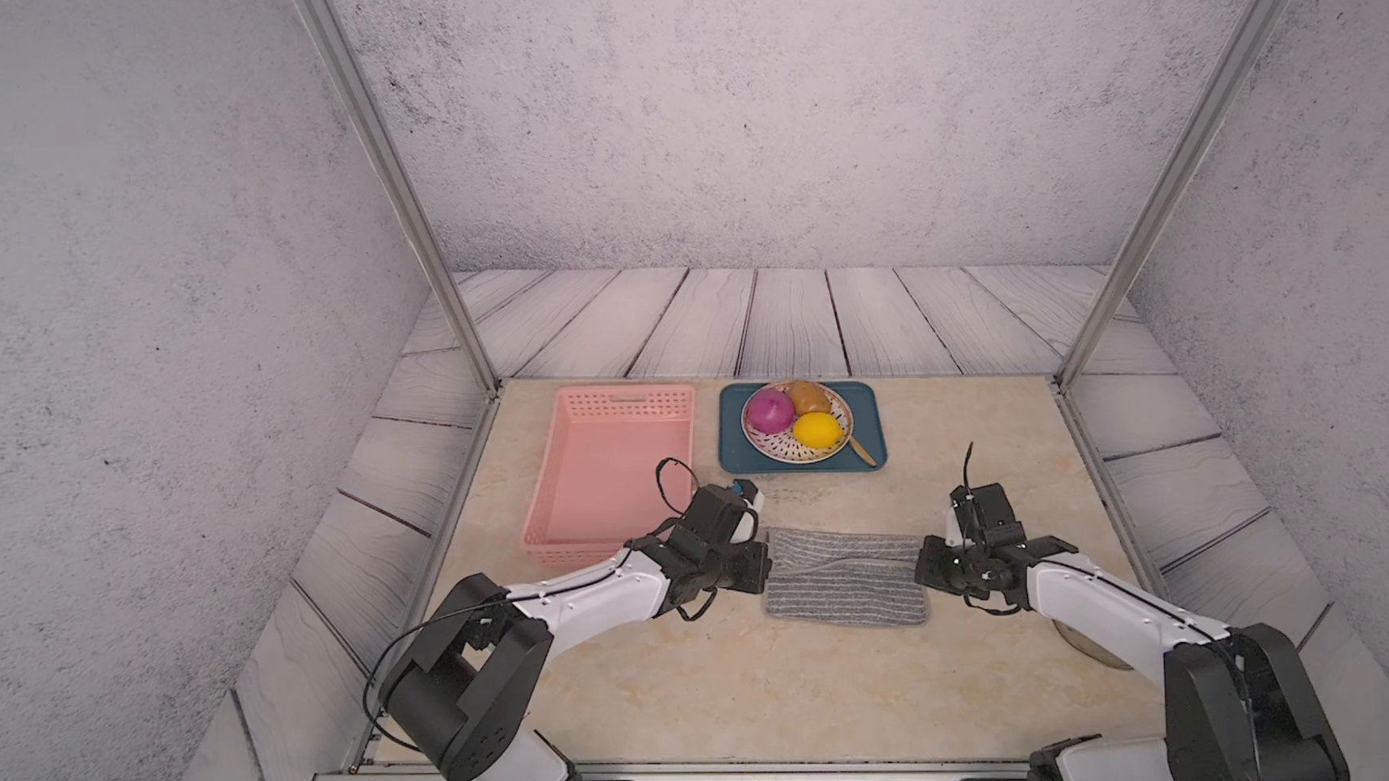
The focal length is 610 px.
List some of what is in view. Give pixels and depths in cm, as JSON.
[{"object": "brown potato", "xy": [807, 396], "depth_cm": 114.4}, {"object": "wooden spoon", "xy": [854, 444], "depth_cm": 112.7}, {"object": "teal rectangular tray", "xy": [865, 399], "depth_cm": 118.7}, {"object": "purple onion", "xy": [770, 409], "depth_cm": 109.5}, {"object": "yellow lemon", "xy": [820, 430], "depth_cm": 109.5}, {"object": "speckled white plate", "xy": [799, 421], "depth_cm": 111.1}]
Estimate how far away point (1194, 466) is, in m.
0.93
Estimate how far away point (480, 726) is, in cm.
43.7
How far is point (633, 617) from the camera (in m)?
0.61
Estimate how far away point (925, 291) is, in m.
1.11
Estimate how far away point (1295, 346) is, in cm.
75.4
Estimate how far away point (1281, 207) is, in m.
0.77
